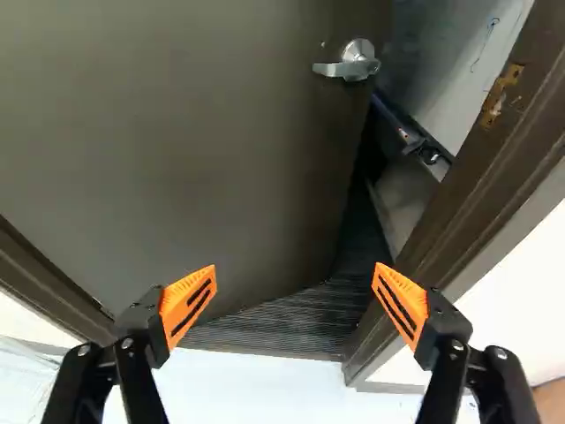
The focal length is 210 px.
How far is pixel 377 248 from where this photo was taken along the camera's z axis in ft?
4.552

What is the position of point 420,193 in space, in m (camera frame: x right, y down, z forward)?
(0.737, -0.154, 1.190)

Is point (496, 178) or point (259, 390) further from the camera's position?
point (259, 390)

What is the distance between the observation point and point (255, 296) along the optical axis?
1006mm

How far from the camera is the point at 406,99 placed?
110.9cm

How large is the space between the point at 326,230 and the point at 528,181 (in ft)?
2.221

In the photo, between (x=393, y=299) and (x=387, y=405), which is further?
(x=387, y=405)

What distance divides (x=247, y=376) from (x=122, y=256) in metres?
0.635

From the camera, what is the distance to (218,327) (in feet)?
3.261

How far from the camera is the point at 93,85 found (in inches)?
14.51

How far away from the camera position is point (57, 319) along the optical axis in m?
0.555

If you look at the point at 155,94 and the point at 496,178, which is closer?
the point at 496,178

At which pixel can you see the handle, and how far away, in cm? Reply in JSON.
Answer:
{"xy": [354, 64], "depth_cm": 44.0}

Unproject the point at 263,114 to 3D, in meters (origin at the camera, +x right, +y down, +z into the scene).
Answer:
(-0.064, -0.251, 0.500)

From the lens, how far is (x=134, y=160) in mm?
470

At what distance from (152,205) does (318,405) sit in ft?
2.878

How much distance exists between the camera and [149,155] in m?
0.475

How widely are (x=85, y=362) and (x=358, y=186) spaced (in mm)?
1995
